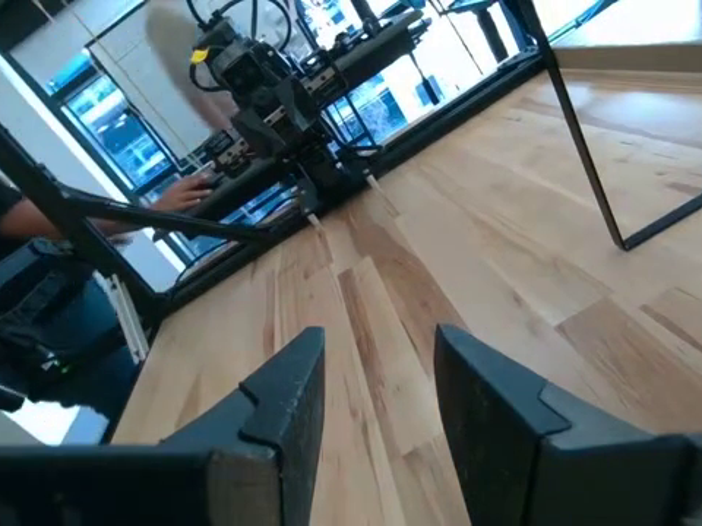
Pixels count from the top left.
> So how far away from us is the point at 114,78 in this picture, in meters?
The point at 114,78 sits about 2.974m away.
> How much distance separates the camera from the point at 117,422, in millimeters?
The point at 117,422 sits about 566mm away.
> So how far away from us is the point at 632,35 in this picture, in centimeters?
Around 56.3cm.
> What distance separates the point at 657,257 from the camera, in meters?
Roughly 0.311m.
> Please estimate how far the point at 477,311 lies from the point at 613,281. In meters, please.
I get 0.094m.
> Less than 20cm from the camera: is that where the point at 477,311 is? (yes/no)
No.
